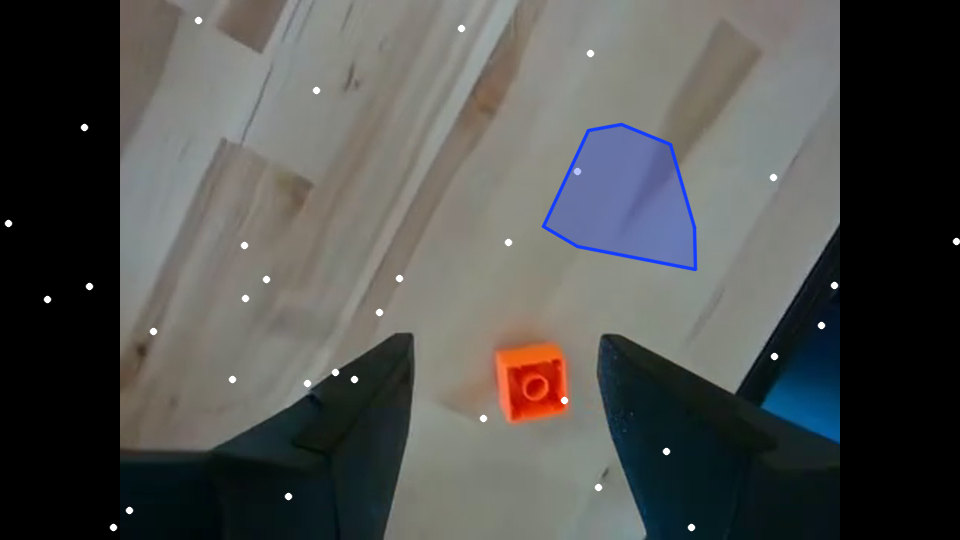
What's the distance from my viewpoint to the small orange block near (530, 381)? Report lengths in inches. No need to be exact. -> ~10 inches
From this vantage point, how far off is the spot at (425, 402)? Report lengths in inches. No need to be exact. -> ~10 inches
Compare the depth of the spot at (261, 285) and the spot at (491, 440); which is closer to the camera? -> The spot at (261, 285)
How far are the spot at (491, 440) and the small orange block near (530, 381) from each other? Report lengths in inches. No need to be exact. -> ~2 inches
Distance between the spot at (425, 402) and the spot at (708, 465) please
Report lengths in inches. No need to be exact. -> ~8 inches
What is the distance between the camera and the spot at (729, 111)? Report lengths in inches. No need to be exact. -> ~10 inches
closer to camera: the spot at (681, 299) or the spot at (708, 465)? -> The spot at (708, 465)
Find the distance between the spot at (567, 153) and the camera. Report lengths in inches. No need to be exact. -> ~10 inches
